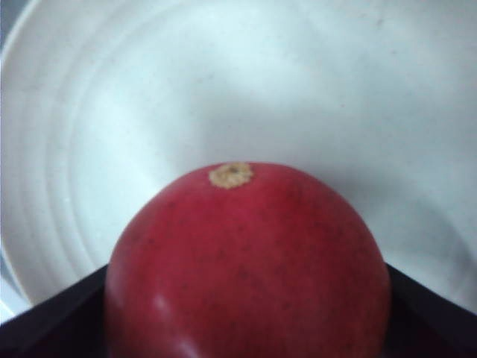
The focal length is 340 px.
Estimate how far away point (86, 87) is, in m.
0.119
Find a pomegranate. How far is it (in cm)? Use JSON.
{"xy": [246, 268], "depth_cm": 6.7}
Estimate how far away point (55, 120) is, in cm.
12.3
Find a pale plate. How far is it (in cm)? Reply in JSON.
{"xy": [112, 112], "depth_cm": 12.6}
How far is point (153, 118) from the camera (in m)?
0.129
